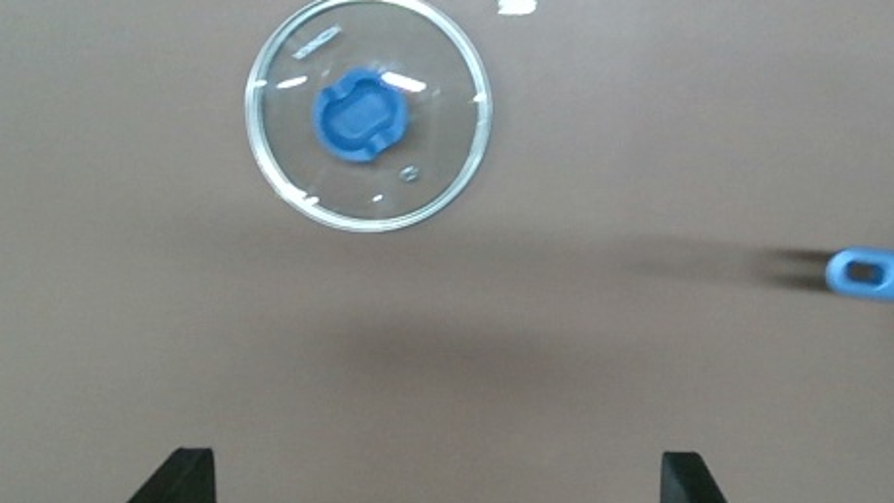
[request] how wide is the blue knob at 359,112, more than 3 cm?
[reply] yes
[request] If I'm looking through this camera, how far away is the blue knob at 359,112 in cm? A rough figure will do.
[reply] 50
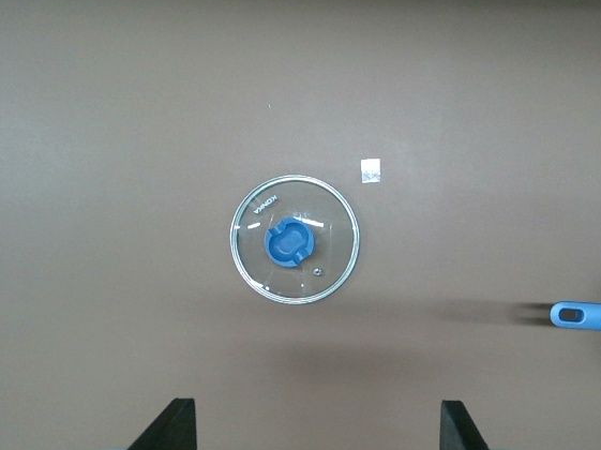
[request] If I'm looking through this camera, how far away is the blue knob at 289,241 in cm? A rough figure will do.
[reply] 51
